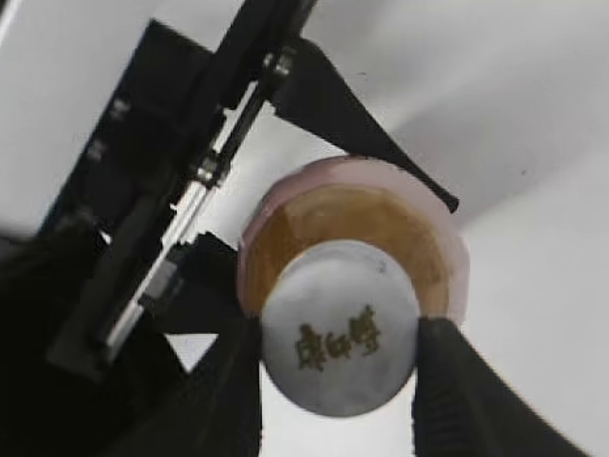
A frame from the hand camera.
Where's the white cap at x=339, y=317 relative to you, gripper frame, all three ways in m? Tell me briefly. Should be 0.000 m left, 0.015 m up and 0.006 m back.
